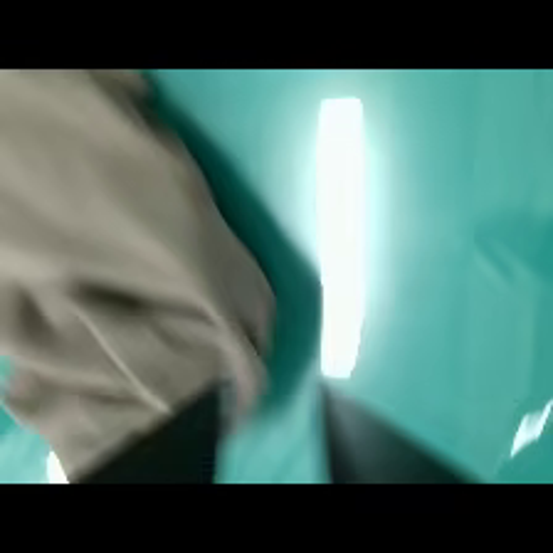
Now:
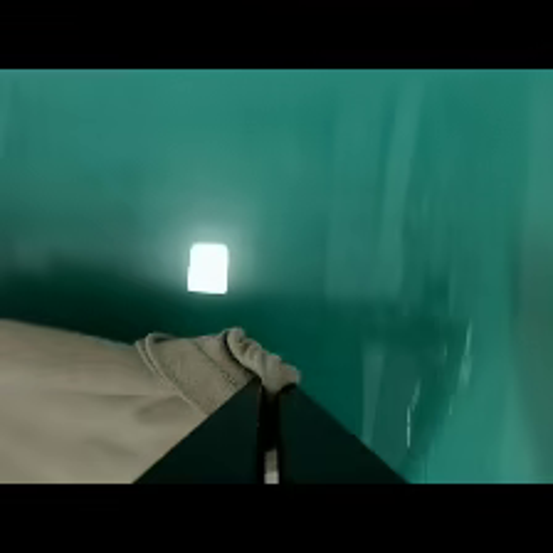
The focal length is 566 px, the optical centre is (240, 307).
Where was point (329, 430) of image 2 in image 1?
on the gripper
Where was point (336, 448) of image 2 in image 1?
on the gripper
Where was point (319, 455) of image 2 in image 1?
on the gripper
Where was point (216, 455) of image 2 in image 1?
on the gripper
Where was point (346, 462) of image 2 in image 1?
on the gripper
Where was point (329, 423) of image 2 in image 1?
on the gripper
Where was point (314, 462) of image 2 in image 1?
on the gripper
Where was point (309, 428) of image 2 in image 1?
on the gripper
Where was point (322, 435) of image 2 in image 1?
on the gripper
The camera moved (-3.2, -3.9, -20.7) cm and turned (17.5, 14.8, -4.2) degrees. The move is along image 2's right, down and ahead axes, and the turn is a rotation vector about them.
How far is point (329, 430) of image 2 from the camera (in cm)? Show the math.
Match in image 1: it moves with the camera, so can't triangulate
Depth by eye: about 12.9 cm
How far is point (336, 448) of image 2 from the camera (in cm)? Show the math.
Match in image 1: it moves with the camera, so can't triangulate
Depth by eye: about 11.9 cm
